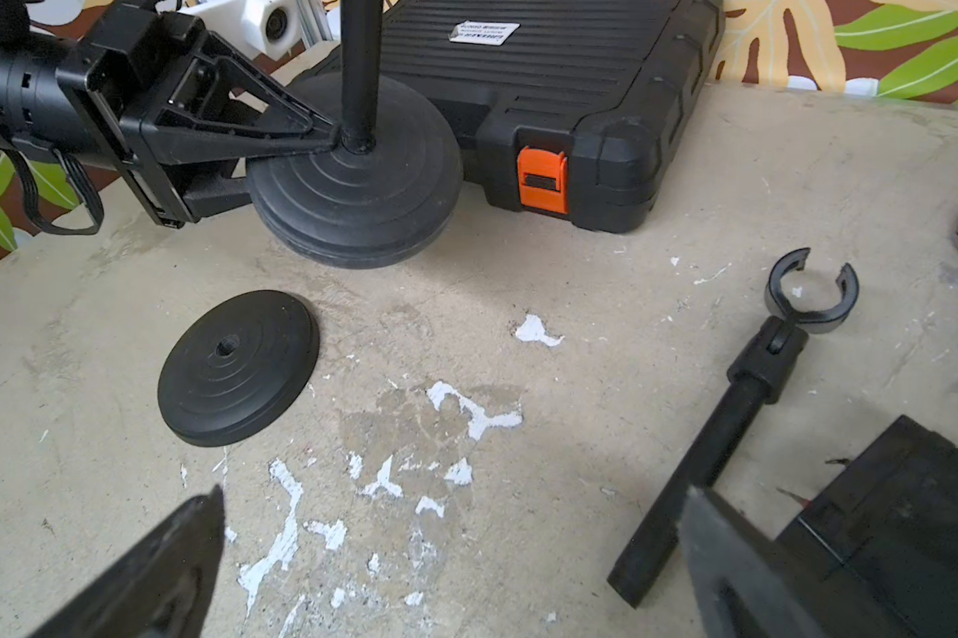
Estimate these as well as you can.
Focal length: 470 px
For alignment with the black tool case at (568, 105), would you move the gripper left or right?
Right, no doubt.
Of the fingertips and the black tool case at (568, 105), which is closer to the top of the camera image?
The black tool case at (568, 105) is nearer the top of the camera image than the fingertips.
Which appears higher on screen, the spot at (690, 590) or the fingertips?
In the photo, the fingertips appear higher than the spot at (690, 590).
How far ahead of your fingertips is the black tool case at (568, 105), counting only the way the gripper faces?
0.288 metres ahead.
